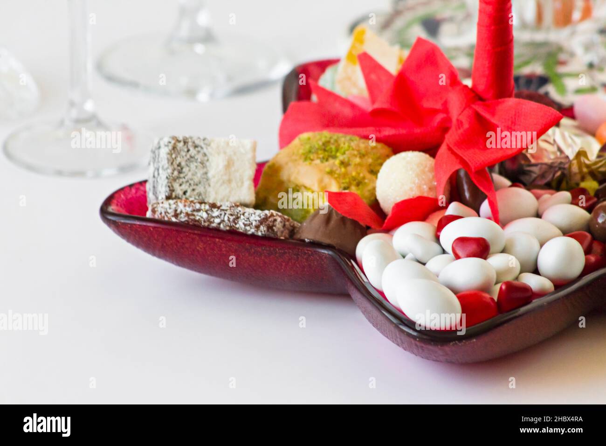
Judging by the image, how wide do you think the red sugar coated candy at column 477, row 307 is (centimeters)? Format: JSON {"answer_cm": 1.6}
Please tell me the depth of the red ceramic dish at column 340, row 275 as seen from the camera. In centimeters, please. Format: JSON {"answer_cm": 50.7}
